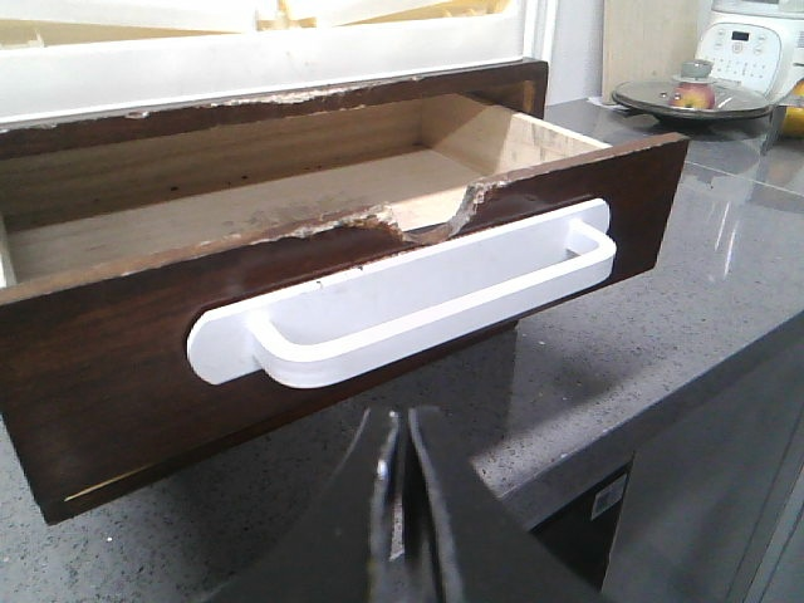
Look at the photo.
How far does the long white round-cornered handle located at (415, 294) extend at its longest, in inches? 7.1 inches
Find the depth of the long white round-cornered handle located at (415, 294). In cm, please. 25.0 centimeters
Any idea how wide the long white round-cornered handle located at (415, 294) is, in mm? 39 millimeters
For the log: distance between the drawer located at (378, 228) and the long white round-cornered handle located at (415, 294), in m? 0.033 meters
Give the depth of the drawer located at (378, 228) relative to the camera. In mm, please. 235 millimeters
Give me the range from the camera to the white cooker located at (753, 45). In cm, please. 120.8 centimeters
